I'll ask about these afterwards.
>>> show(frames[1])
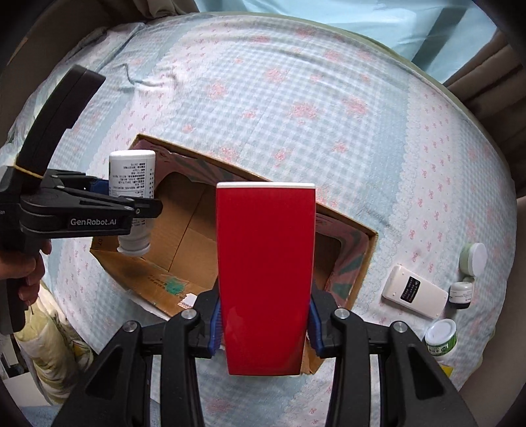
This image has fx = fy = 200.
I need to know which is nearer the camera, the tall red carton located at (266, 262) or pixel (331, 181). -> tall red carton located at (266, 262)
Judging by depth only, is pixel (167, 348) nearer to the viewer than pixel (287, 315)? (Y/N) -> Y
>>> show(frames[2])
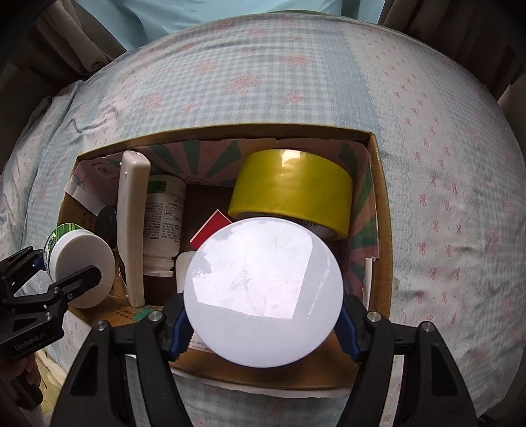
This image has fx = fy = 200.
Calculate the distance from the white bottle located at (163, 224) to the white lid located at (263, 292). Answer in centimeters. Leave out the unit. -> 15.2
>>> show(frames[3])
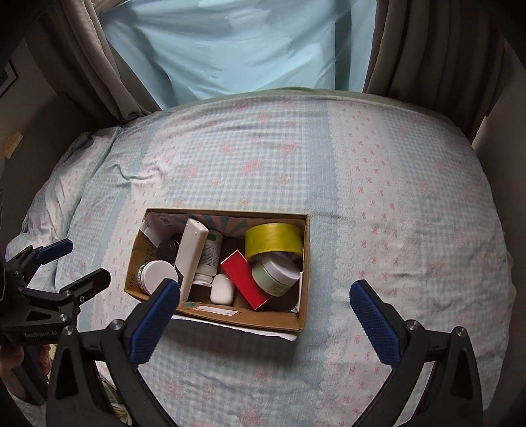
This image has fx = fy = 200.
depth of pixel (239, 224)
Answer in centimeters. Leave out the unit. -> 34.3
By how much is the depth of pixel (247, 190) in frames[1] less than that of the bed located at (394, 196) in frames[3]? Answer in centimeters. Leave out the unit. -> 30.6
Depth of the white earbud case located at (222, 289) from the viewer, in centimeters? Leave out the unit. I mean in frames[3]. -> 34.1
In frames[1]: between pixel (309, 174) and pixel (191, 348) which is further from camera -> pixel (309, 174)
